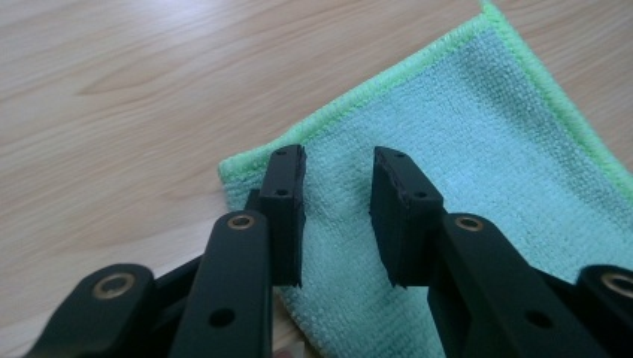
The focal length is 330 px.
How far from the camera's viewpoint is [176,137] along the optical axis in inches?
4.63

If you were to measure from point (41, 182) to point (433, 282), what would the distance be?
0.125 meters

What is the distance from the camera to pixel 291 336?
8.7cm

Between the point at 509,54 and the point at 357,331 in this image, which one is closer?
the point at 357,331

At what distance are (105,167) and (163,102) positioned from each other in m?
0.032

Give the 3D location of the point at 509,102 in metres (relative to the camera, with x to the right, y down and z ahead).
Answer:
(0.075, -0.030, 0.125)

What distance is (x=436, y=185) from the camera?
0.352 feet

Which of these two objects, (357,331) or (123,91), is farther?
(123,91)

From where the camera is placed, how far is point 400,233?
0.076 meters

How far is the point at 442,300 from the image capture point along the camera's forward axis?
70 millimetres

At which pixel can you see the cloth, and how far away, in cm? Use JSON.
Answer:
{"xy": [448, 140], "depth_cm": 11.6}

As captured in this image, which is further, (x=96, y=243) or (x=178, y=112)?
(x=178, y=112)

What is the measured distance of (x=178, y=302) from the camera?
0.213ft

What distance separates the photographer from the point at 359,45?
0.473 feet

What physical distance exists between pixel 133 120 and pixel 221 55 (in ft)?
0.143

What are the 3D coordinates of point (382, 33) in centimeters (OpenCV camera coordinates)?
(3.0, -6.7, 14.8)

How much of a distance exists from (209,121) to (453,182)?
0.294ft

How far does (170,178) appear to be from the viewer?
11.1cm
